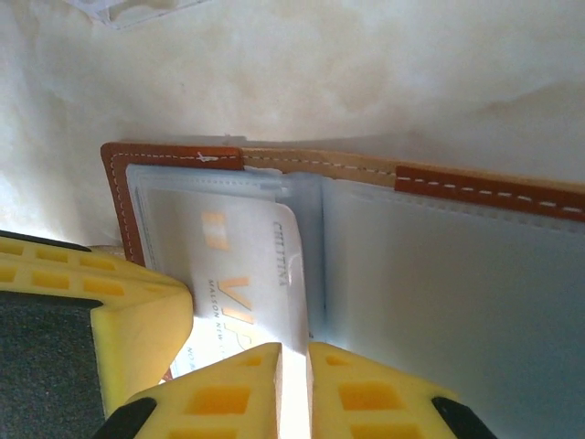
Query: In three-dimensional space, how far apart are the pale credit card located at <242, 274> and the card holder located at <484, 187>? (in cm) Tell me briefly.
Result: They're about 7 centimetres apart.
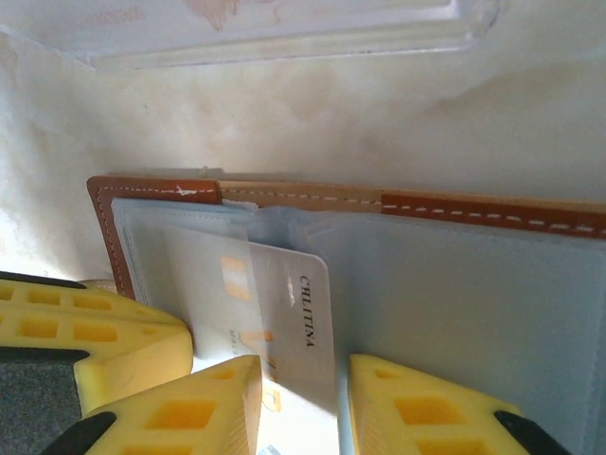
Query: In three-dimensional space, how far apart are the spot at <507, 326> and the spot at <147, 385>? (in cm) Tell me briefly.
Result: They're about 9 centimetres apart.
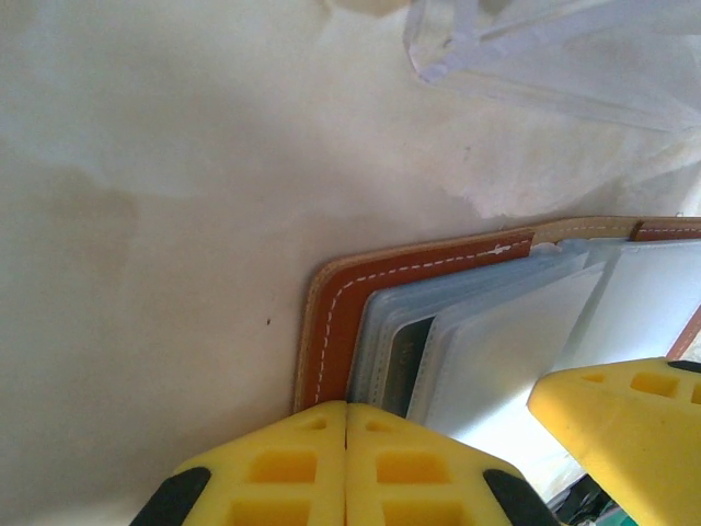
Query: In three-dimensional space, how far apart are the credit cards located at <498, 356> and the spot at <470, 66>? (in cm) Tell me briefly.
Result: They're about 6 centimetres apart.
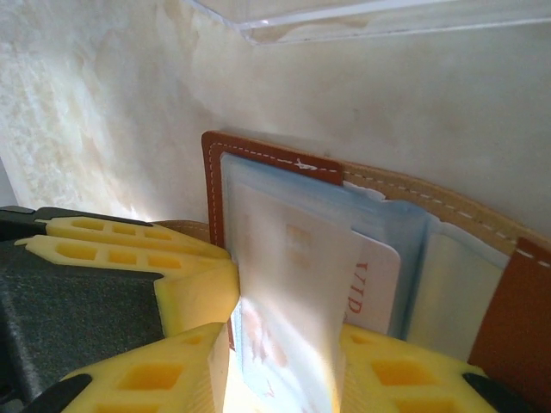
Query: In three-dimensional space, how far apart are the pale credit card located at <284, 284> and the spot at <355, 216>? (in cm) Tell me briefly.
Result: They're about 3 centimetres apart.
